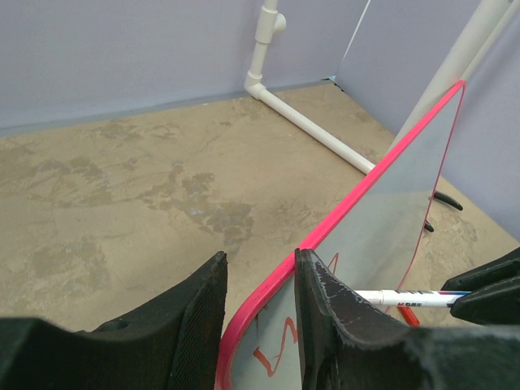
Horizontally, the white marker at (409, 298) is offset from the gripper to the right.
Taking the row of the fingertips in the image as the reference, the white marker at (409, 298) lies below it.
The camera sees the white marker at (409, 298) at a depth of 21 cm.
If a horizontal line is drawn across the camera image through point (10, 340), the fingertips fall above it.
